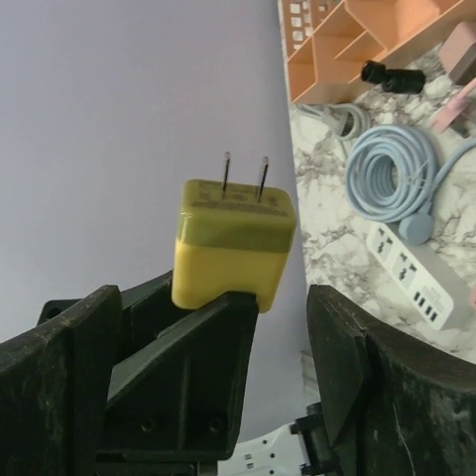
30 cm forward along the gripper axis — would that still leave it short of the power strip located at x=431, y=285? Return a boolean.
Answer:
False
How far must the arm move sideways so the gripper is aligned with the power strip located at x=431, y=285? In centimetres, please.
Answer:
right: 21.8
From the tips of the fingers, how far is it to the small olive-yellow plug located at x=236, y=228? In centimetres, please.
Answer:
2.4
